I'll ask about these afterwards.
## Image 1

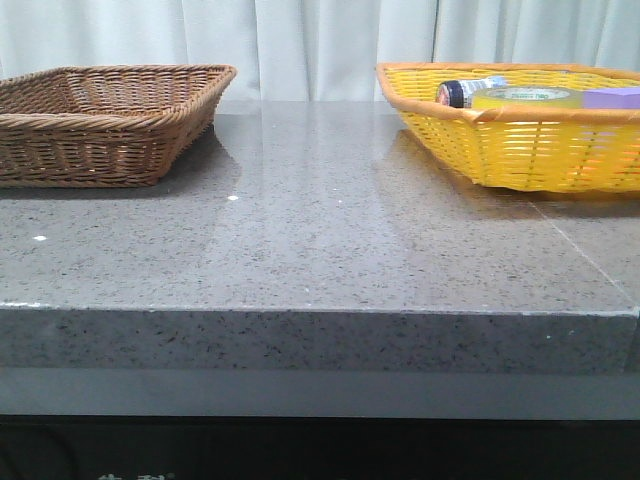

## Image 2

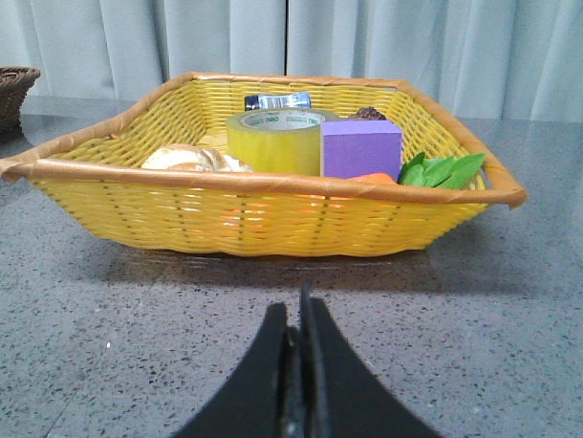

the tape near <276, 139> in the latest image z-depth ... 40.4 centimetres.
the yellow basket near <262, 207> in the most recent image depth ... 26.0 centimetres.
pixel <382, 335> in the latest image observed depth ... 25.5 centimetres.
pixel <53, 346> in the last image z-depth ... 24.2 centimetres.
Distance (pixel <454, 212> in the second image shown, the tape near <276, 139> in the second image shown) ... 18.5 centimetres.
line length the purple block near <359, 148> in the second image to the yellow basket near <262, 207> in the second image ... 12.5 centimetres.
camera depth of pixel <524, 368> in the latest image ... 23.6 centimetres.
